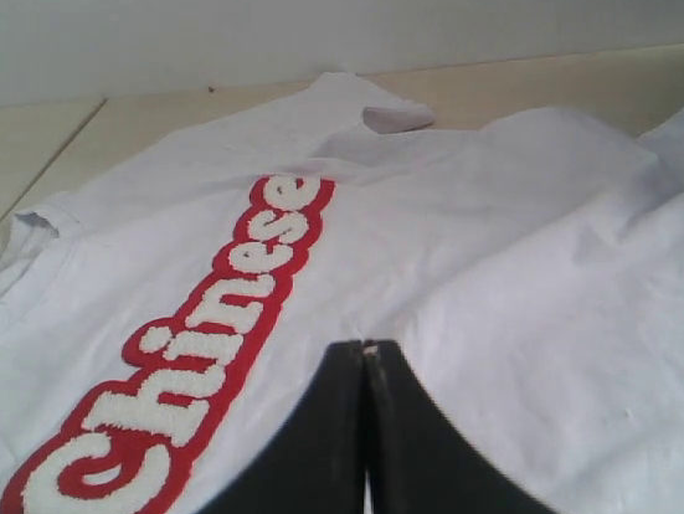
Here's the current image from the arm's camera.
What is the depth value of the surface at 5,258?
Approx. 44.2 centimetres.

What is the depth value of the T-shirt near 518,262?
Approx. 34.5 centimetres.

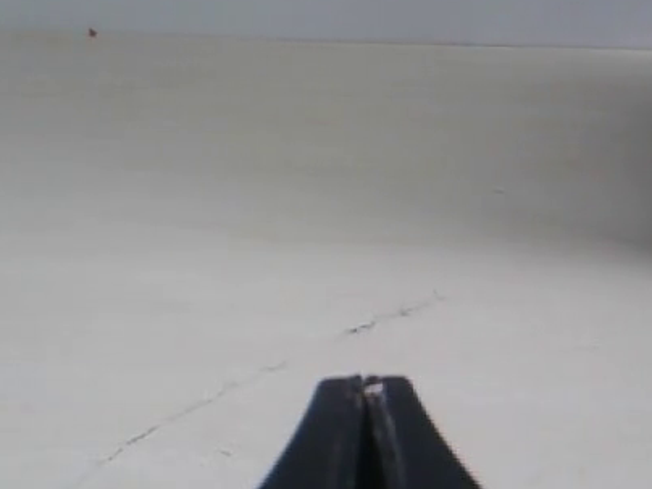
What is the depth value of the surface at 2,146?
Approx. 50.7 centimetres.

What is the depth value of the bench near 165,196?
Approx. 46.2 centimetres.

